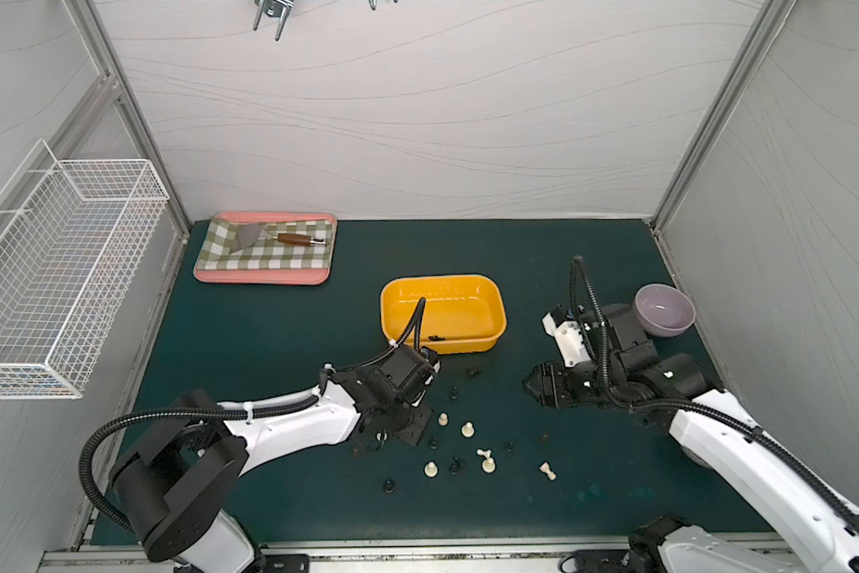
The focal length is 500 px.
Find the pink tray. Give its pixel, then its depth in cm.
(238, 276), 112.9 cm
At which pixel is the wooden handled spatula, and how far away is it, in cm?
(246, 234), 120.7 cm
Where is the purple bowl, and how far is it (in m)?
(660, 310), 1.049 m
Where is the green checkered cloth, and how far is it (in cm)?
(266, 251), 117.3 cm
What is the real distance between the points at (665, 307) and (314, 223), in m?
0.813
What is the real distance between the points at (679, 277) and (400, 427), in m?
0.831
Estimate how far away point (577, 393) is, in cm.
69.3
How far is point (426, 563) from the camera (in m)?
0.774
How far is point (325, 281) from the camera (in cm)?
111.5
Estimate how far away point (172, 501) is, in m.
0.439
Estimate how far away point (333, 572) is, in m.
0.767
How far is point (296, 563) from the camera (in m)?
0.762
